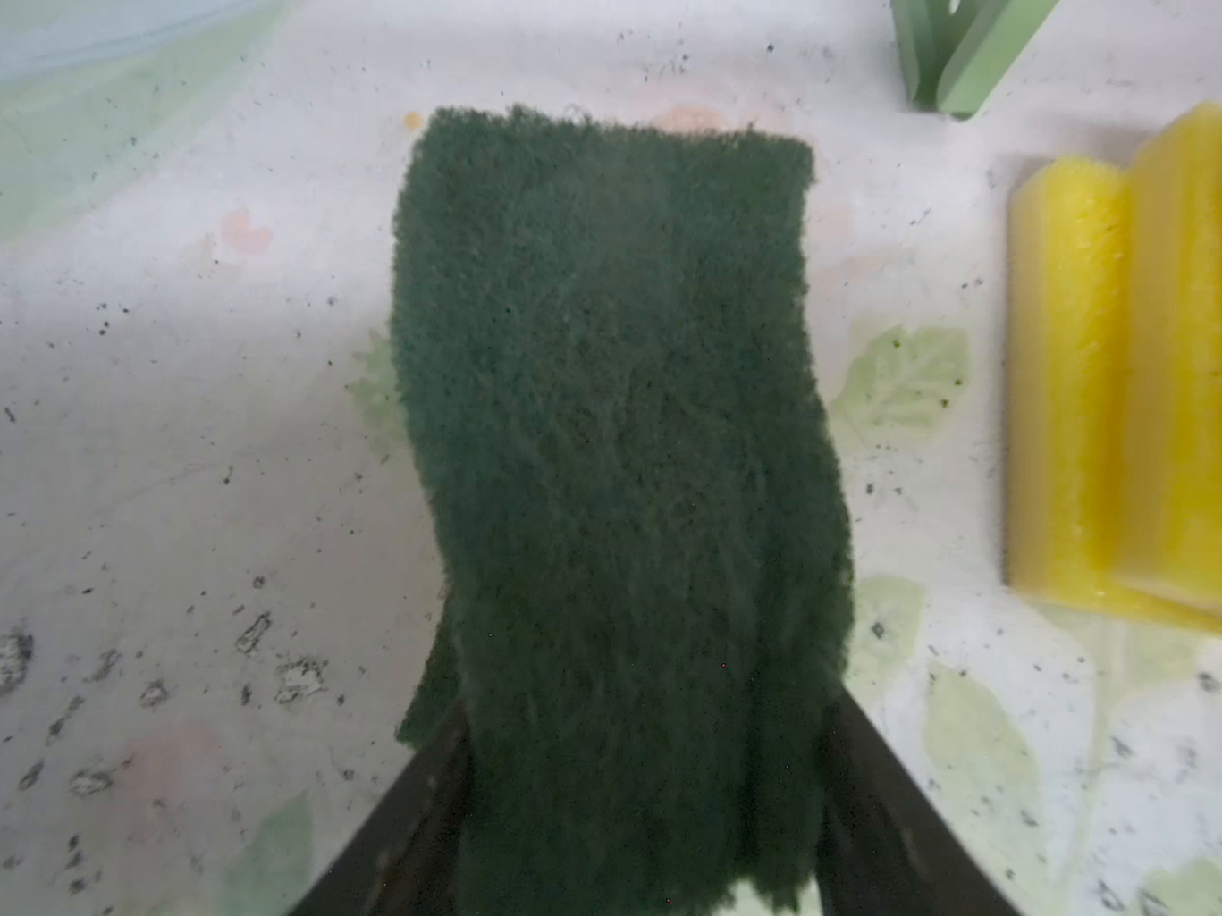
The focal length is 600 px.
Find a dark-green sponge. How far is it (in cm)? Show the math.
Position in the image: (625, 456)
Edge pixels: (435, 520), (846, 512)
Size in pixels = sqrt((846 - 435)**2 + (520 - 512)**2) = 411 px
Physical size ~ 6.0 cm
Distance from the camera = focal length * physical size / size in pixels = 600 * 6.0 / 411 = 8.8 cm
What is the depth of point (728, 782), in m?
0.081
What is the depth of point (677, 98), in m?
0.199
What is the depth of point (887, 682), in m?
0.152
